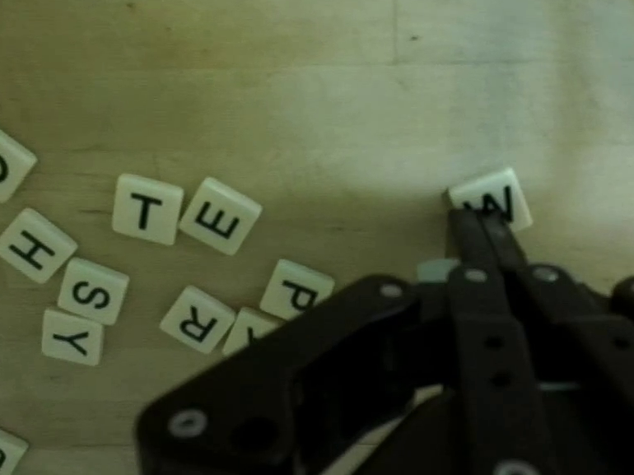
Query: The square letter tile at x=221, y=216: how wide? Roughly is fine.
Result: Approx. 0.02 m.
